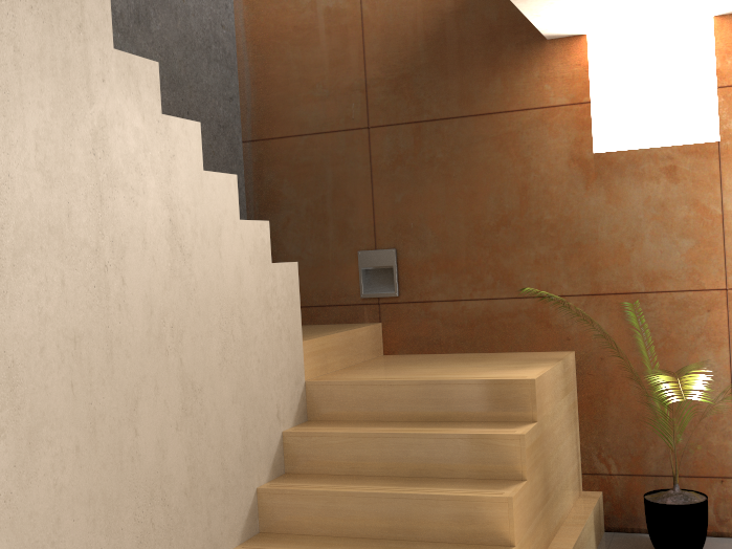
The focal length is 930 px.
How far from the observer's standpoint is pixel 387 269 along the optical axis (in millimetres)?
5162

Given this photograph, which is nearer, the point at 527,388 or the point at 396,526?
the point at 396,526

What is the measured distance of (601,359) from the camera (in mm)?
4686

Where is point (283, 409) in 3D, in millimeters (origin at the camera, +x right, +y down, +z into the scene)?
(-355, 578, 3994)

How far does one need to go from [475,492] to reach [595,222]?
1797 millimetres

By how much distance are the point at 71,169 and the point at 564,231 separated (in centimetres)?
271

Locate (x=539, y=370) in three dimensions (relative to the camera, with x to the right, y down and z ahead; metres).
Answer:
(0.76, 0.42, 4.07)

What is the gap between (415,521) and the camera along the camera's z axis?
11.5ft

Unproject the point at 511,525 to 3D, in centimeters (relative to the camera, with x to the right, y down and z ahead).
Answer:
(53, 91, 336)

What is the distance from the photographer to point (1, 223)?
2.53 metres

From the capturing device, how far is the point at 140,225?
10.2 ft

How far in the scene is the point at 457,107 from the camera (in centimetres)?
492

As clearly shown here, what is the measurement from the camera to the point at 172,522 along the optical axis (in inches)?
126

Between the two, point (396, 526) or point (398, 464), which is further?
point (398, 464)

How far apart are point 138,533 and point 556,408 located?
2.01 metres

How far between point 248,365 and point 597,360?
1.91 metres

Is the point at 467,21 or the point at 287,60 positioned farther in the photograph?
the point at 287,60

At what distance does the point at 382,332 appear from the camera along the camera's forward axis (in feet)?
16.8

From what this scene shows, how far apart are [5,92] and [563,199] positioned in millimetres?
2946

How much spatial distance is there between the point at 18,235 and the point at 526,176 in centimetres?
287

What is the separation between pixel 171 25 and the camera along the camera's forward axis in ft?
15.7

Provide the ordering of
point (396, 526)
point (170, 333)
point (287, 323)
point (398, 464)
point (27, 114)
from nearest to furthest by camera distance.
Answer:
1. point (27, 114)
2. point (170, 333)
3. point (396, 526)
4. point (398, 464)
5. point (287, 323)

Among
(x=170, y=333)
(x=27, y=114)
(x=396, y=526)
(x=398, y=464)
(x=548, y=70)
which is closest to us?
(x=27, y=114)
